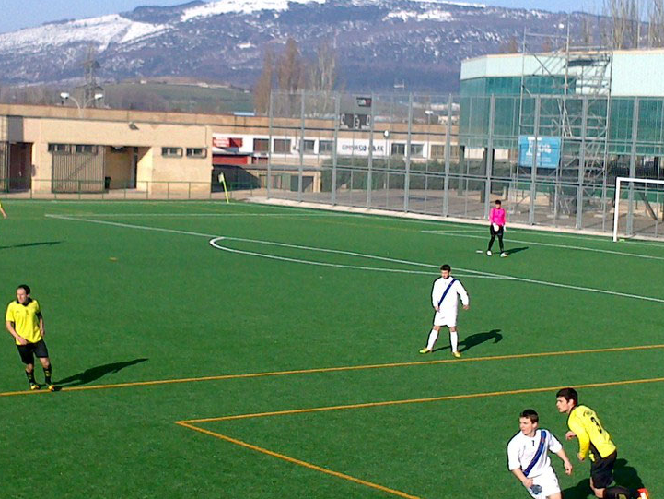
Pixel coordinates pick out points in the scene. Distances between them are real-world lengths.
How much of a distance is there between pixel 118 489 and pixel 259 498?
154cm

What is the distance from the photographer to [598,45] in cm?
7159

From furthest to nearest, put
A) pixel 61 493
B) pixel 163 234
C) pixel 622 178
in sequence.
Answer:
pixel 622 178 > pixel 163 234 > pixel 61 493

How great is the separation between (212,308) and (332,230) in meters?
26.1

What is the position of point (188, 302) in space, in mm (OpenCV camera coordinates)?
(-3190, 1166, 29624)

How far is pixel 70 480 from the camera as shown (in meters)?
14.8

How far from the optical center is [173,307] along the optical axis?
2865 cm

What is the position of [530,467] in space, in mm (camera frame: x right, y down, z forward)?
(2004, 2192, 13499)

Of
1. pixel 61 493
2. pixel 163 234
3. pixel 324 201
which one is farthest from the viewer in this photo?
pixel 324 201

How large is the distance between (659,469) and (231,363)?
8225mm

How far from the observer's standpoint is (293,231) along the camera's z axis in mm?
52987

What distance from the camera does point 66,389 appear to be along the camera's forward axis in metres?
19.7

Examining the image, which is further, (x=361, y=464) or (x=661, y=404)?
(x=661, y=404)

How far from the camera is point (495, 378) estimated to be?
21.9 meters

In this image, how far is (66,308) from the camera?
28.0 meters

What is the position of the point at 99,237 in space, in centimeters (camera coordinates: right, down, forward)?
(-812, -42, 4648)

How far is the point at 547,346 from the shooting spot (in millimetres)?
25389

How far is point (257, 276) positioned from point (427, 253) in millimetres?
10678

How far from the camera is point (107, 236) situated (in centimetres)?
4704

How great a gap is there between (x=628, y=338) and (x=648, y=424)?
805 cm

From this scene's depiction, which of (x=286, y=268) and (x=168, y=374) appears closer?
(x=168, y=374)

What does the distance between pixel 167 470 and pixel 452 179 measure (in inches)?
2119

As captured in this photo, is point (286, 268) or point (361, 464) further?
point (286, 268)
